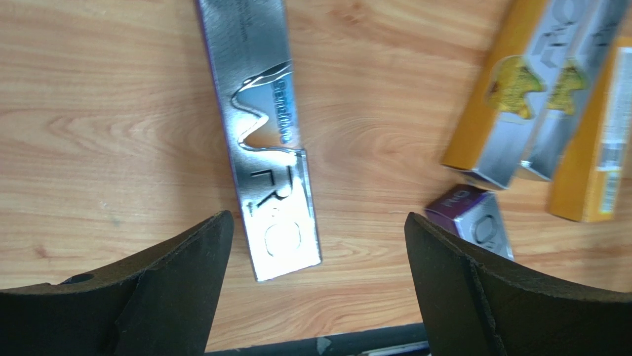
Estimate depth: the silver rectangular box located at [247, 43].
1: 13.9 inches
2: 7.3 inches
2: 7.3 inches
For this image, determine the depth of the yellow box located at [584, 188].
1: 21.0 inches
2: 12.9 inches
2: 12.9 inches
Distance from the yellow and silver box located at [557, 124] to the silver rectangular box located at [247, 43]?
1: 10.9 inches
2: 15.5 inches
1: 10.9 inches
